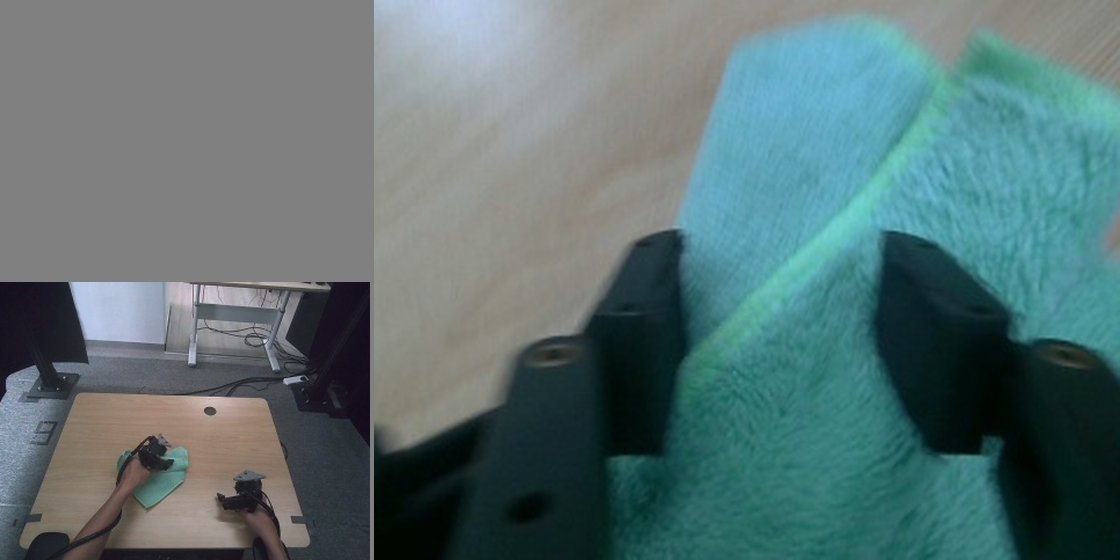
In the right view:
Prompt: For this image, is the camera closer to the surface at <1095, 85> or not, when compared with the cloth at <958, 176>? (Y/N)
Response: N

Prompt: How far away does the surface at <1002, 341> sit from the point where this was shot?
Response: 7.3 cm

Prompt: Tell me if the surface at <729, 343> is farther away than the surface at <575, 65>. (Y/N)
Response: N

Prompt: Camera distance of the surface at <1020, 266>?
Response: 10.7 cm

